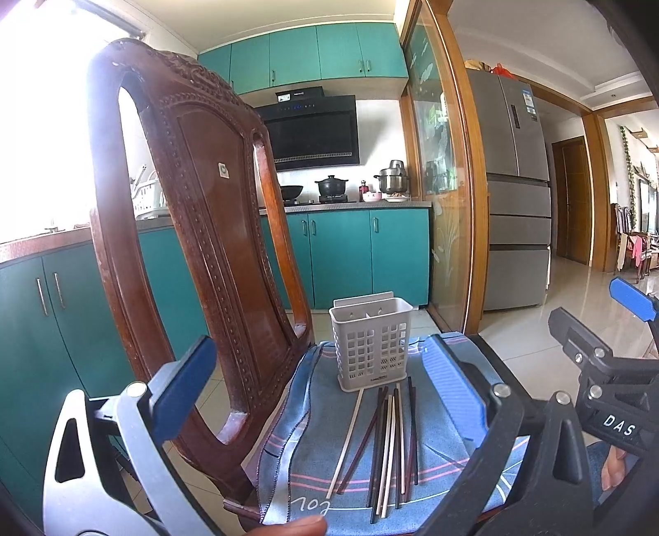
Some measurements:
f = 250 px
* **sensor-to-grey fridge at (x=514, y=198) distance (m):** 1.31
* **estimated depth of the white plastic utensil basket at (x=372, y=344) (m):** 0.42
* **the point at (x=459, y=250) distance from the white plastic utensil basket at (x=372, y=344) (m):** 1.02
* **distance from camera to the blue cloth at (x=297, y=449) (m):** 0.30
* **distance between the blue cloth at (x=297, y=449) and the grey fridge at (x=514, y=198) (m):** 1.87
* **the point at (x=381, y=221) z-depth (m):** 1.64
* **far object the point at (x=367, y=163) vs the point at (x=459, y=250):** point at (x=367, y=163)
